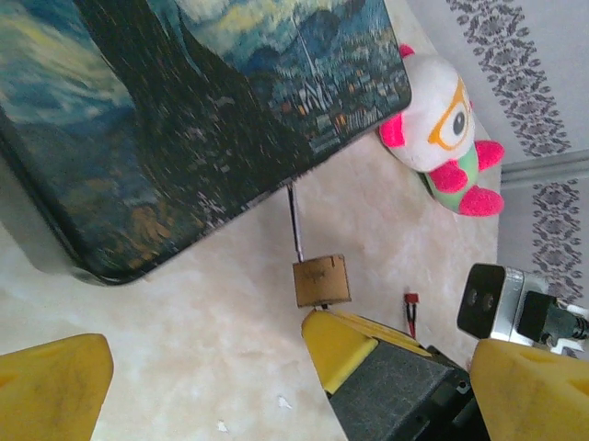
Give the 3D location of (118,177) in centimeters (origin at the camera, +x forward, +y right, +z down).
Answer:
(11.3, -5.3, -1.4)

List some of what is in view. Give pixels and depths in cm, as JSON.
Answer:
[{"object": "padlock", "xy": [321, 280], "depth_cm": 20.2}, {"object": "tin", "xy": [184, 110], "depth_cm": 13.1}]

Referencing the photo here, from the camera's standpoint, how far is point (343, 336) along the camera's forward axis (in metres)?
0.179

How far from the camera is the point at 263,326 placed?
25.7 centimetres

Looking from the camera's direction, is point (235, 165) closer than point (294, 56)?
Yes

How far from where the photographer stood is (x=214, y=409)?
0.735 ft

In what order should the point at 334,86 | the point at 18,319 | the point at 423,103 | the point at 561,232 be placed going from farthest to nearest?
1. the point at 561,232
2. the point at 423,103
3. the point at 334,86
4. the point at 18,319

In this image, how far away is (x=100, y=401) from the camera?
9.2 centimetres

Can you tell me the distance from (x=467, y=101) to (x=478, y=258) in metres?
0.297

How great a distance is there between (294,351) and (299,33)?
0.707 feet

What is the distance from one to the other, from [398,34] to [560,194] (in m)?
0.474

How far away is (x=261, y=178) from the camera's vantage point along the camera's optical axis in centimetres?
15.4

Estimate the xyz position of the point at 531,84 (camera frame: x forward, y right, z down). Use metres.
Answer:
(0.552, 0.375, -0.214)

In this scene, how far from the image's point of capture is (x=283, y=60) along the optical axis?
169mm

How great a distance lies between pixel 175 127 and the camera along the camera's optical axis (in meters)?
0.128

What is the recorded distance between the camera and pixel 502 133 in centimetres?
65.8

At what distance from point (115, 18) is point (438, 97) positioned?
0.293 metres

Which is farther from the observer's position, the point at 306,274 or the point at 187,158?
the point at 306,274
